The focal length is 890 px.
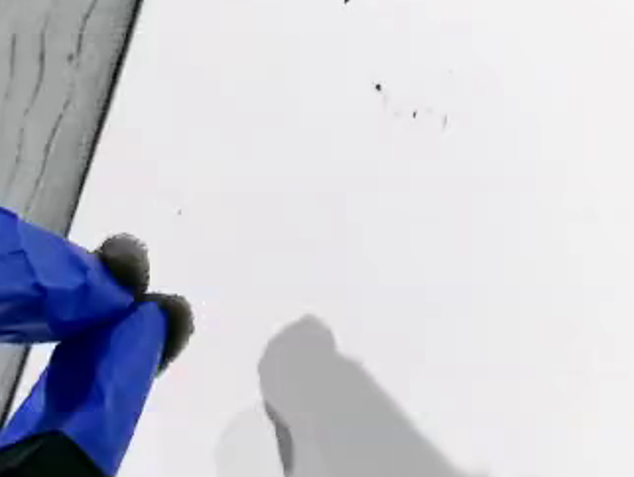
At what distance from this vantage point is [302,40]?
6.55 inches

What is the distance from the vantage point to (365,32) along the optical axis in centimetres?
15.3

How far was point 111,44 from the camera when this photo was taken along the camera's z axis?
0.748ft

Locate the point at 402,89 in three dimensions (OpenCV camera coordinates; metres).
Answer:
(0.014, -0.024, 0.143)

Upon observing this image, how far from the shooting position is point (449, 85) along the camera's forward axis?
0.14 metres

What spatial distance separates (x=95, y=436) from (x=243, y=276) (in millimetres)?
66

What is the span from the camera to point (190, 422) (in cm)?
17.6

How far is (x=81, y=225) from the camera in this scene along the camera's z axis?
0.23 m

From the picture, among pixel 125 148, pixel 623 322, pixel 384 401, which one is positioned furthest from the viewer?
pixel 125 148

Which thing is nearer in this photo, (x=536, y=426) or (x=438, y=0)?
(x=536, y=426)

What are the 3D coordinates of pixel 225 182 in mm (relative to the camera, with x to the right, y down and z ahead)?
(-19, -11, 179)

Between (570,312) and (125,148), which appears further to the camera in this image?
(125,148)

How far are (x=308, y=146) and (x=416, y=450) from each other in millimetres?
57

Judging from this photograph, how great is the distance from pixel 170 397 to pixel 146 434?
0.01 meters

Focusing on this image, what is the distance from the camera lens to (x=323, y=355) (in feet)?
0.49

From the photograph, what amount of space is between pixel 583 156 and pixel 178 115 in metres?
0.11

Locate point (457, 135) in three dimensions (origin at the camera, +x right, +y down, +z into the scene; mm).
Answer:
(21, -15, 133)

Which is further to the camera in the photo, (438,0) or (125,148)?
(125,148)

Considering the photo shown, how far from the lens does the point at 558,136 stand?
0.394ft

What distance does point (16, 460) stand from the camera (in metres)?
0.10

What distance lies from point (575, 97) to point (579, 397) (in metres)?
0.04

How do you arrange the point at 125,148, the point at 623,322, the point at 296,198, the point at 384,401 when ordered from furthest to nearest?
the point at 125,148 → the point at 296,198 → the point at 384,401 → the point at 623,322
